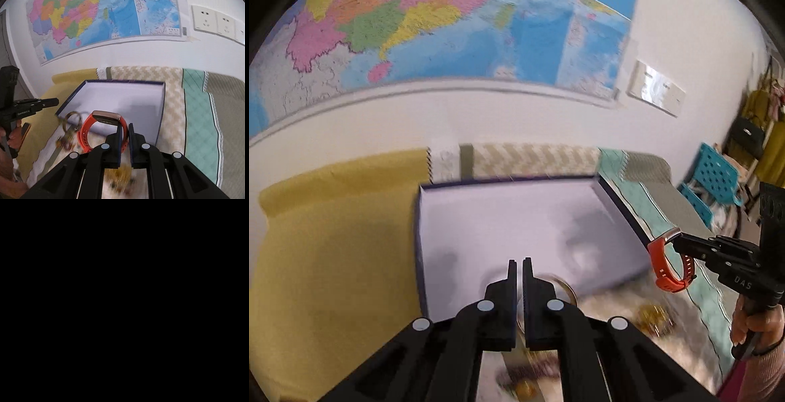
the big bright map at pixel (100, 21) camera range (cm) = 28.8
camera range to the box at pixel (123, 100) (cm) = 29.2
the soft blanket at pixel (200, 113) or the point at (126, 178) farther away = soft blanket at pixel (200, 113)
